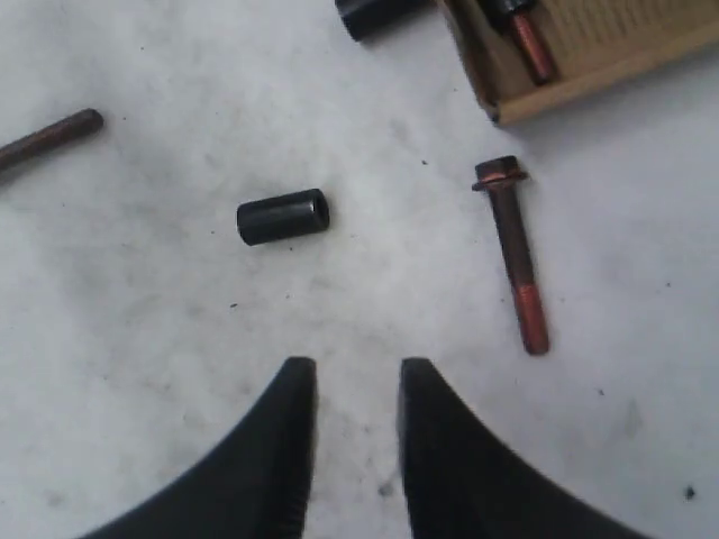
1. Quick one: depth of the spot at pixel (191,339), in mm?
Approximately 247 mm
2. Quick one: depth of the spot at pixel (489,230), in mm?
Approximately 215 mm
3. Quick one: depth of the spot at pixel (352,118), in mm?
Approximately 221 mm
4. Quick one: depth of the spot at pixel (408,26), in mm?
Approximately 213 mm
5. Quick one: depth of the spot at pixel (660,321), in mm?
Approximately 206 mm
